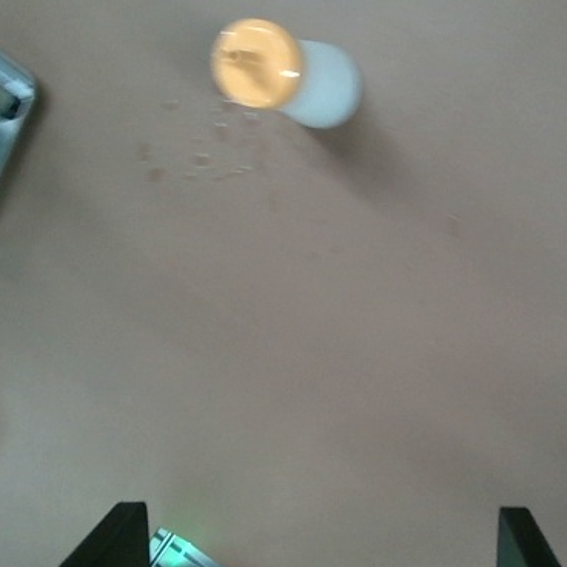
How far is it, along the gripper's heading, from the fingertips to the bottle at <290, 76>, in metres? About 0.227 m, forward only.
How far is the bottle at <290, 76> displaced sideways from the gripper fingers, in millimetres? 35 mm left or so.
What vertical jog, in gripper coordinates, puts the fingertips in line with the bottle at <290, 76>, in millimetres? Move 174 mm up.
